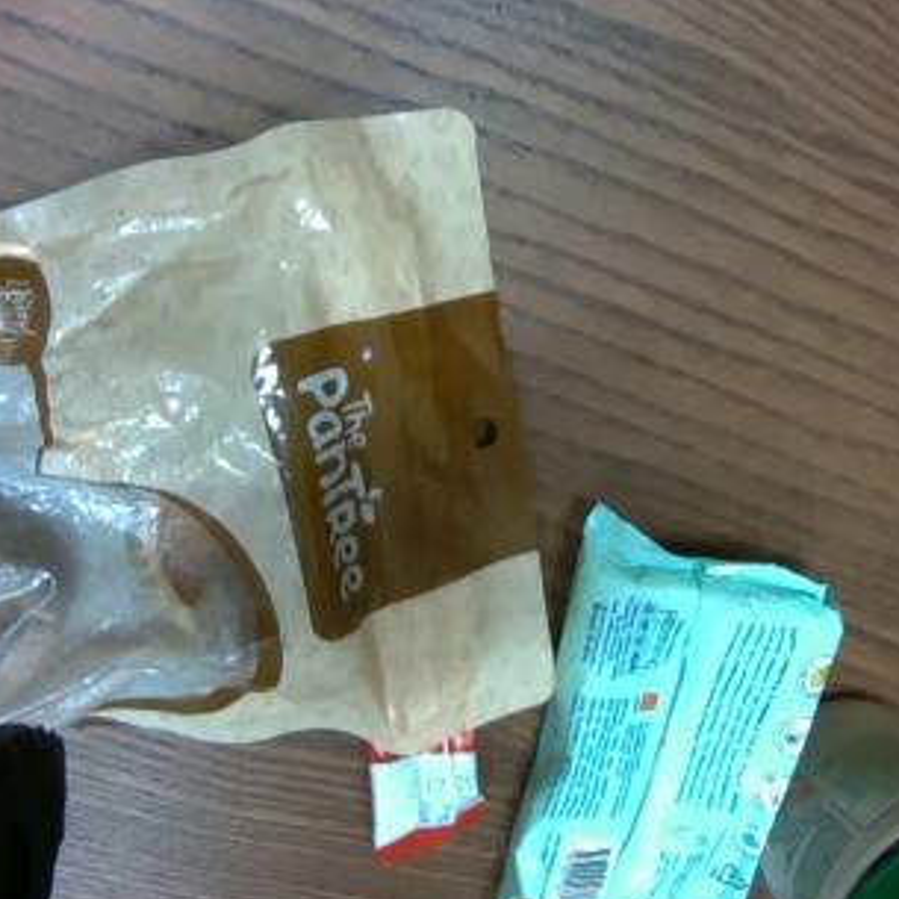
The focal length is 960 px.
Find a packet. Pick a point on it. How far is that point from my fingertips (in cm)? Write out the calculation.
Where the fingertips would meet: at (526, 780), depth ≈ 9.5 cm
Packet: at (697, 635), depth ≈ 24.7 cm
Forward = object depth - fingertip depth = 24.7 - 9.5 = 15.2 cm
Right of the fingertips ≈ 4.4 cm
Down from the fingertips ≈ 1.8 cm
Total distance = sqrt(forward^2 + right^2 + down^2) = sqrt(15.2^2 + 4.4^2 + 1.8^2) = 15.9 cm
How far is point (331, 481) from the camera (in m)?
0.21
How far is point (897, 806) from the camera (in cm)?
24.5
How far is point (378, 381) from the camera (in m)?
0.22
